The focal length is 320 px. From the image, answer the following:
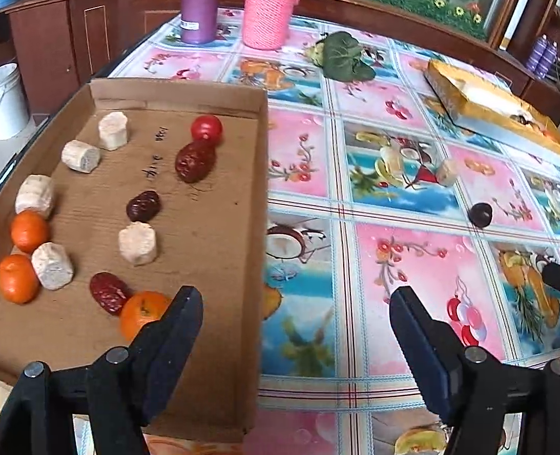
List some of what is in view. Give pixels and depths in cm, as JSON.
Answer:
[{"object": "cardboard tray", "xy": [176, 92], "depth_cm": 29.5}, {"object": "orange", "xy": [142, 313], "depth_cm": 15.1}]

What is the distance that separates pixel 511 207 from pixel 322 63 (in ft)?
1.105

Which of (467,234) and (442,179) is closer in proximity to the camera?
(467,234)

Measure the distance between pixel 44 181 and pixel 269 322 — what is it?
0.201 m

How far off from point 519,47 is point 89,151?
1.901 metres

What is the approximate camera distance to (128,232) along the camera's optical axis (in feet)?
0.631

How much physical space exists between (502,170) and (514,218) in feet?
0.308

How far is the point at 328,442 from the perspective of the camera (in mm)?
149

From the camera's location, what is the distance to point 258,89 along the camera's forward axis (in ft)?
0.968

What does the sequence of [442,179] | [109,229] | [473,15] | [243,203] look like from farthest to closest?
[473,15] → [442,179] → [243,203] → [109,229]

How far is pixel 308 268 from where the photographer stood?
22.2 centimetres

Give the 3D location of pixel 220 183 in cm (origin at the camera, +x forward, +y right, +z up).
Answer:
(25.5, -4.9, 3.6)

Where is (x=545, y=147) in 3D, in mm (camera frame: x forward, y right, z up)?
(385, 457, 129)

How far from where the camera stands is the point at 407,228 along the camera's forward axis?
10.24 inches

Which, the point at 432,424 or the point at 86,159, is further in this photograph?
the point at 86,159

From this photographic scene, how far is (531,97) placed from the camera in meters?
1.097

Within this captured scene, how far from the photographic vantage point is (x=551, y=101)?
107.6 cm

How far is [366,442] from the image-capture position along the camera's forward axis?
0.149m
